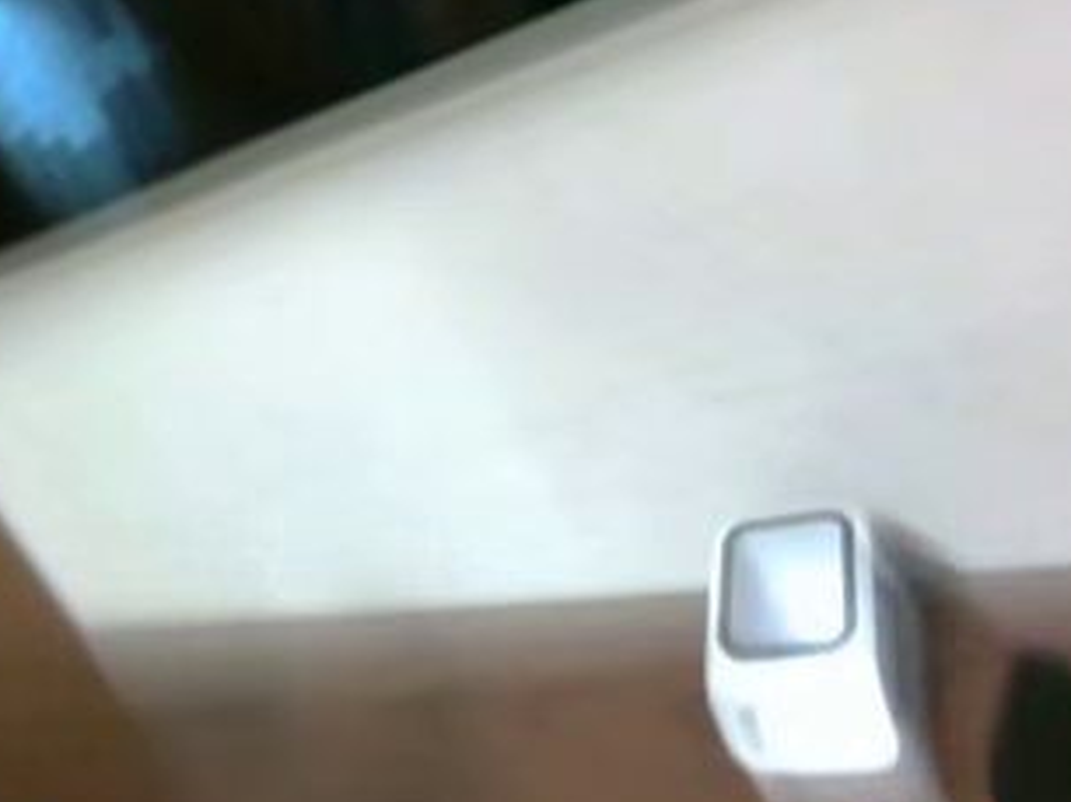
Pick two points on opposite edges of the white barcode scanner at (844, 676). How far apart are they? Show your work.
Physical size ≈ 11.0 cm
Edge pixels: (712, 695), (920, 666)
Size in pixels = √((920 − 712)² + (695 − 666)²) = 210 px
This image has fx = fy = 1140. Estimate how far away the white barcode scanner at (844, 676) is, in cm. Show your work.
Distance from the camera = focal length × physical size ÷ size in pixels = 1140 × 11.0 ÷ 210 = 59.7 cm
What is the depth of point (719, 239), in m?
0.605
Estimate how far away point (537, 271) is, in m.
0.670
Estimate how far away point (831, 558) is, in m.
0.588
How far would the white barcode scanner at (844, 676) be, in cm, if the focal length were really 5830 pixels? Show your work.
Distance from the camera = focal length × physical size ÷ size in pixels = 5830 × 11.0 ÷ 210 = 305.4 cm
